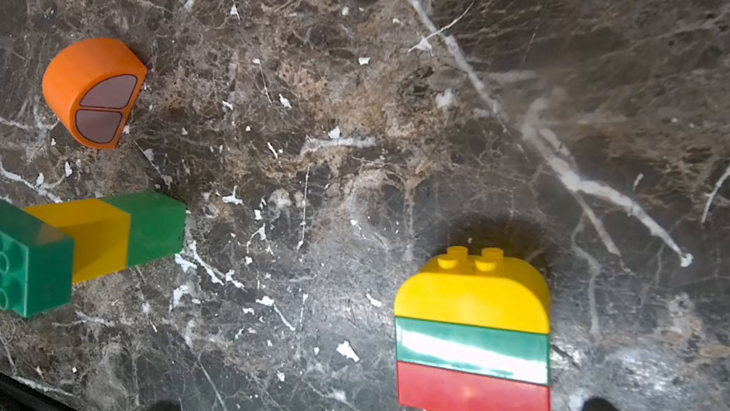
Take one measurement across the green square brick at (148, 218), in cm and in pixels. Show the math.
Actual size ~ 4.0 cm
Opposite edges: (141, 192), (159, 258)
Apparent size = sqrt((159 - 141)**2 + (258 - 192)**2) = 68 px
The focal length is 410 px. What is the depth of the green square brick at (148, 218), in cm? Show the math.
Distance from the camera = focal length * actual size / apparent size = 410 * 4.0 / 68 = 24.1 cm
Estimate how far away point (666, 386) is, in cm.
16.9
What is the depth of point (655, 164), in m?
0.163
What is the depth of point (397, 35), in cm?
20.1
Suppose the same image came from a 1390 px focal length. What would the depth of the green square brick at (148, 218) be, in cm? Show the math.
Distance from the camera = focal length * actual size / apparent size = 1390 * 4.0 / 68 = 81.8 cm
